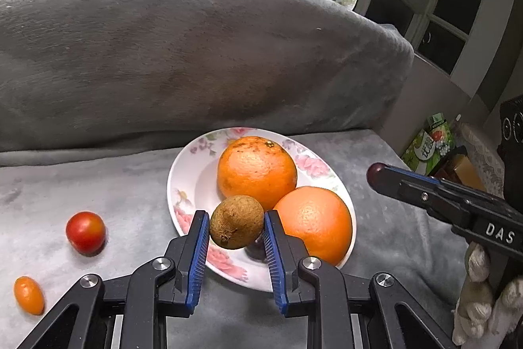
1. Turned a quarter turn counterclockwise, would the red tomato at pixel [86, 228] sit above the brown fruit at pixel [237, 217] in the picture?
No.
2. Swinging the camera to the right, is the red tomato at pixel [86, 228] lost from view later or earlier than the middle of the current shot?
Earlier.
